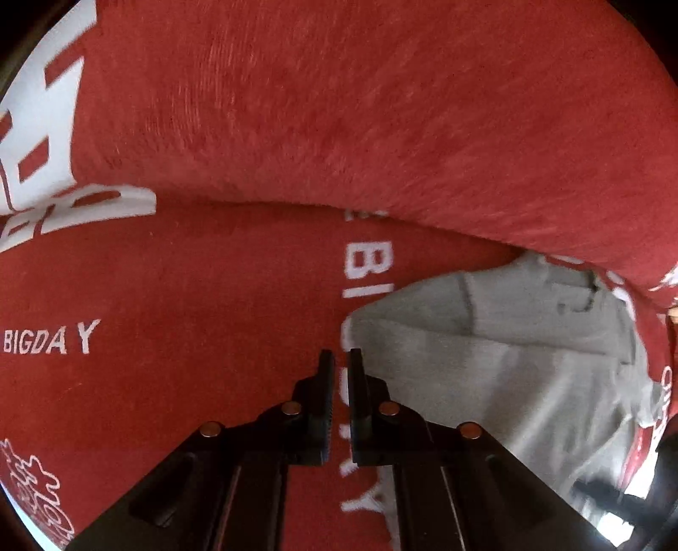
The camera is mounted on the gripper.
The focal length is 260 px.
Operator: What distance separates pixel (203, 303) from the camera, in m? Just the number.
Robot: 0.155
Operator: What distance separates pixel (271, 224) from the camera, in m? Just the number.
Robot: 0.182
Operator: What distance separates pixel (239, 324) from the camera, in m? Just the number.
Robot: 0.155
Operator: What distance separates pixel (337, 326) from the camera, in m? Just the number.
Robot: 0.164
